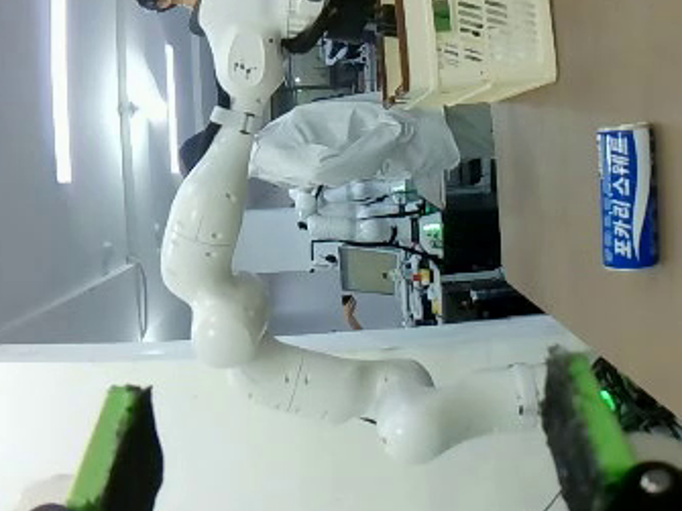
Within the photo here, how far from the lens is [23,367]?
7.187ft

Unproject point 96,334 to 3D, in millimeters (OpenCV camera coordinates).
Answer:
(-1250, 423, 3593)

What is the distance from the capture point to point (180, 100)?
520.6 cm

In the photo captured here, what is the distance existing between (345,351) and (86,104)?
2.32 m

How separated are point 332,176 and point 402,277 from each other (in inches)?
60.10

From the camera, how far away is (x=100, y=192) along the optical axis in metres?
3.75

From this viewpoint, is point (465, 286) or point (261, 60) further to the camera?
point (465, 286)

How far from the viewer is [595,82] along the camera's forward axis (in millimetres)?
763

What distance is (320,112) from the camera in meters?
2.13

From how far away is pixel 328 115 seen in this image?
2.13 meters

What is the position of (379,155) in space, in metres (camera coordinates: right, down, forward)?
(0.115, -0.297, 2.162)

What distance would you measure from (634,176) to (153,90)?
4434 mm

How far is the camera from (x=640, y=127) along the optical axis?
24.23 inches

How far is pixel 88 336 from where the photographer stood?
3.50 meters

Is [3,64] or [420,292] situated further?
[420,292]

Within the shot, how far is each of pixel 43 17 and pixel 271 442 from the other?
7.338ft
